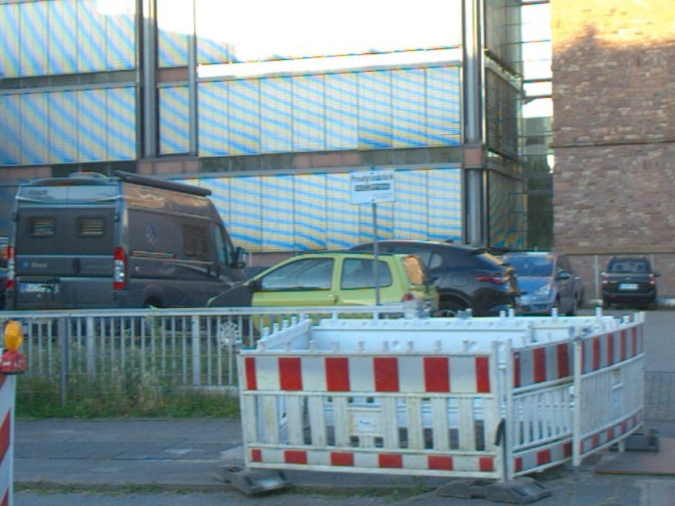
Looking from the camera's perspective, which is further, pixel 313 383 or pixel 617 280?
pixel 617 280

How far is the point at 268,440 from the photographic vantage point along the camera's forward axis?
10372 mm

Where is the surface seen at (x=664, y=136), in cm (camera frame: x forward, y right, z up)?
(4908, 1228, 419)

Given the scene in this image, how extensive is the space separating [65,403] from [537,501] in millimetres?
7233

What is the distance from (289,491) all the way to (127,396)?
16.3ft

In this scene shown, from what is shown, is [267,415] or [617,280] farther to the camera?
[617,280]

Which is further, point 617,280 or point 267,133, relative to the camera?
point 267,133

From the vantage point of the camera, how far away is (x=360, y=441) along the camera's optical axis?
1232 cm

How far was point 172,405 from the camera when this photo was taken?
48.1 ft

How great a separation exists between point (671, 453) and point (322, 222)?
42.0m

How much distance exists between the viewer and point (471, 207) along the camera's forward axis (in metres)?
51.3

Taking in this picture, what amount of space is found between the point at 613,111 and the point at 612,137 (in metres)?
0.94

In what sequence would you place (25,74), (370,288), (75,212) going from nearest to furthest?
1. (370,288)
2. (75,212)
3. (25,74)

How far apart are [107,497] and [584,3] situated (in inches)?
1673

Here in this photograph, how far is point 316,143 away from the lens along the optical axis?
52932 millimetres

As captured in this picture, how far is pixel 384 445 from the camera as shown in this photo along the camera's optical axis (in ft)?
39.7

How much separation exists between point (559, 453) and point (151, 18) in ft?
158

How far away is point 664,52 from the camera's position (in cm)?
4909

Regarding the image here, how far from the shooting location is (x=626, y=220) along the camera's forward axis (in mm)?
49464

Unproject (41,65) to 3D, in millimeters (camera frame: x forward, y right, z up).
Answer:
(56944, -12880, 7759)

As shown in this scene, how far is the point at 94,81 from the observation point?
55802 mm

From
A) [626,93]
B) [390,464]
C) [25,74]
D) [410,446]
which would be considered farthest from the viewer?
[25,74]

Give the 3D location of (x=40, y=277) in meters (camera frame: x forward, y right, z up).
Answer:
(19.86, -4.53, -0.35)
